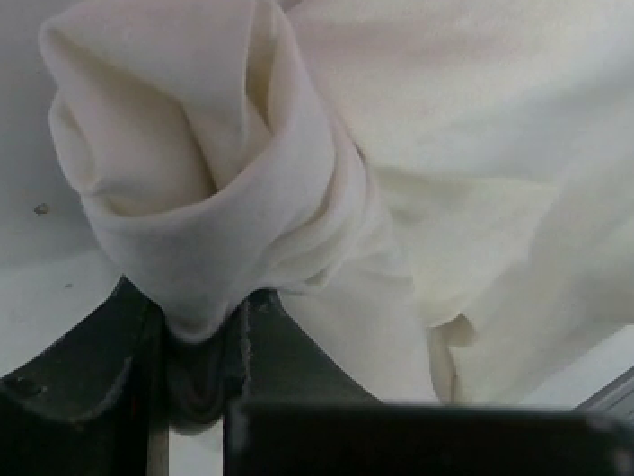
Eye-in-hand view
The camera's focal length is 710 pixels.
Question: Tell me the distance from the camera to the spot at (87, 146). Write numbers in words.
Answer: one hundred ten millimetres

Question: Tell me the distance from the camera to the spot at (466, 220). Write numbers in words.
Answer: one hundred ninety-three millimetres

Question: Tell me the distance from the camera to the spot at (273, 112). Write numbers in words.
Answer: one hundred seventeen millimetres

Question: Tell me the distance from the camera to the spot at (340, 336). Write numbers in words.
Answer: one hundred seventy-two millimetres

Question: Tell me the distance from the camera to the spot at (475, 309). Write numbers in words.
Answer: two hundred twenty-six millimetres

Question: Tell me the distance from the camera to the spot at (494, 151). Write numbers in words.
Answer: one hundred seventy-seven millimetres

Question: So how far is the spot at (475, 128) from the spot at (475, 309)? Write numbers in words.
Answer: seventy-eight millimetres

